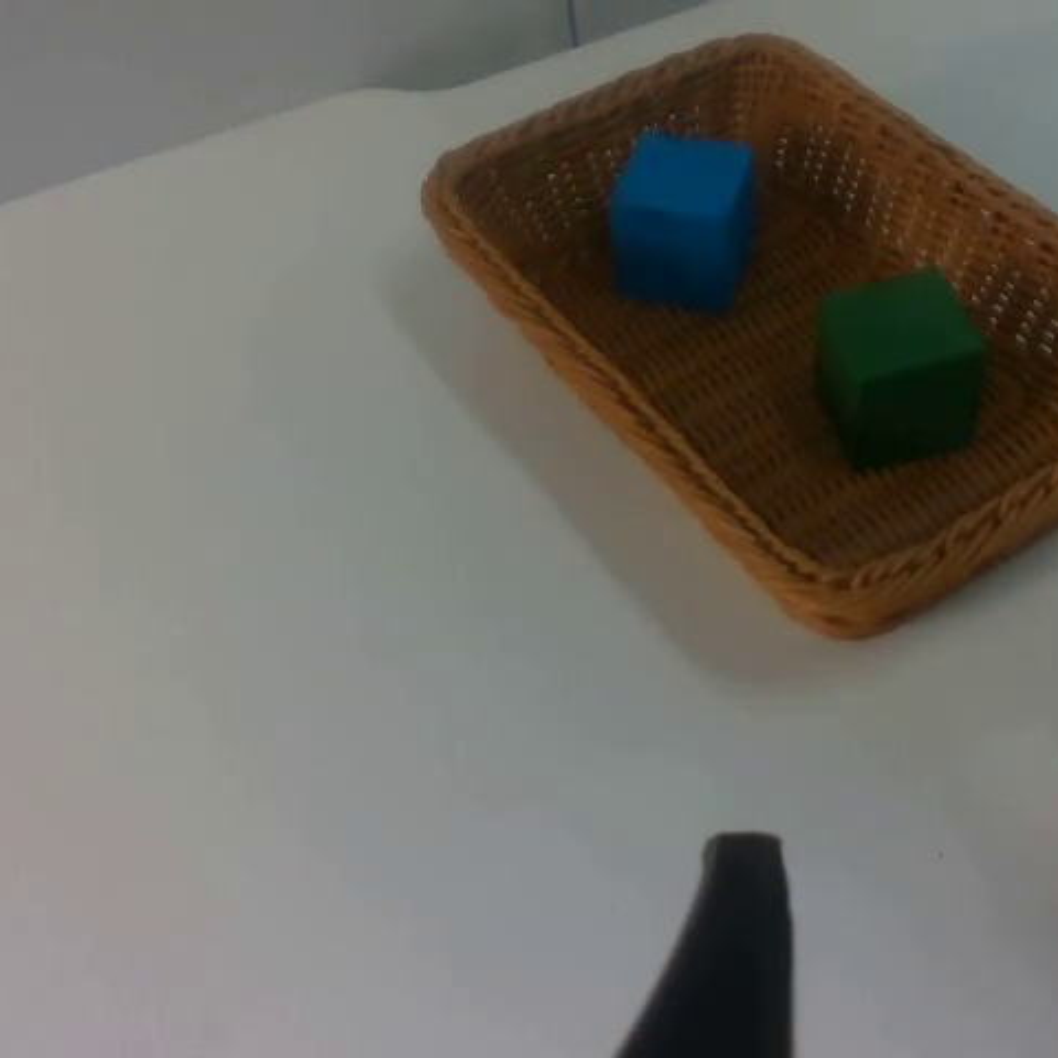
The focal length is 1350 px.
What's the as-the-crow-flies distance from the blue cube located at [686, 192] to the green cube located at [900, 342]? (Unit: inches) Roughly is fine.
5 inches
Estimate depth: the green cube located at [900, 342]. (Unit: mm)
489 millimeters
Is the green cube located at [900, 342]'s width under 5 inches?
yes
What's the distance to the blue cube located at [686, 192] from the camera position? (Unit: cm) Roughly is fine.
55 centimeters
